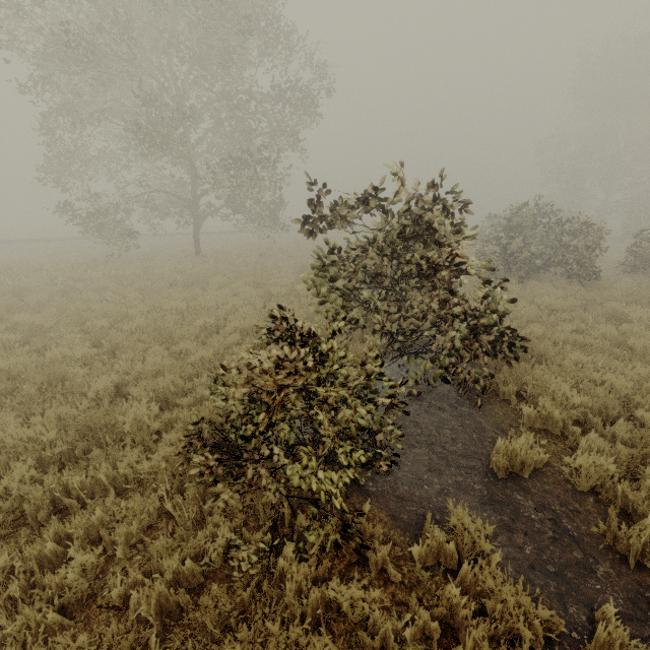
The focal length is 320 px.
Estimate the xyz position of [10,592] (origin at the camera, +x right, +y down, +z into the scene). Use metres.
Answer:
(-2.59, 2.20, 2.67)

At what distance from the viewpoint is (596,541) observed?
338cm

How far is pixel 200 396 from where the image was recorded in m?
5.58

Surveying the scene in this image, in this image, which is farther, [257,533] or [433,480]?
[433,480]

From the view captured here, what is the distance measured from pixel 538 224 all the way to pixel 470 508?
15.3 metres

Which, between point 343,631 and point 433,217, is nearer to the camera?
point 343,631

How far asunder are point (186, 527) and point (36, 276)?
15204mm

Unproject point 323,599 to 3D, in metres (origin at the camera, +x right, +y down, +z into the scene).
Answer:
(-0.01, 2.27, 2.68)

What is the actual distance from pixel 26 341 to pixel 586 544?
1109 cm

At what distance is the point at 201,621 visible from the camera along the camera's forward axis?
2494 millimetres

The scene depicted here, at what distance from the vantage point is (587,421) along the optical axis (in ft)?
16.9

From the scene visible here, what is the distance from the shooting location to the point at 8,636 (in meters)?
2.51

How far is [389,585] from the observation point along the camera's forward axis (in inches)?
117

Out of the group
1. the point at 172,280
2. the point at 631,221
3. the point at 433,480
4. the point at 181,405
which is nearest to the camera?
the point at 433,480

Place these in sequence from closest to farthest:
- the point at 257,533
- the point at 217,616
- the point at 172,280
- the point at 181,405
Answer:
1. the point at 217,616
2. the point at 257,533
3. the point at 181,405
4. the point at 172,280

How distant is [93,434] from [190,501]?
6.26 ft

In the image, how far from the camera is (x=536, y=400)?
5387 millimetres

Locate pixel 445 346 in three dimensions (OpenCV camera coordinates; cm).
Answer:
(169, 31, 456)

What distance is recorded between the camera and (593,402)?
5184mm

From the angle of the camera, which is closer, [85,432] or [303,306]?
[85,432]

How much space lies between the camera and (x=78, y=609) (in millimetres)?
2762

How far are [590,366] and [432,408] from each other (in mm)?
3509

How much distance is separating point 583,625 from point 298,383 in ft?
10.3
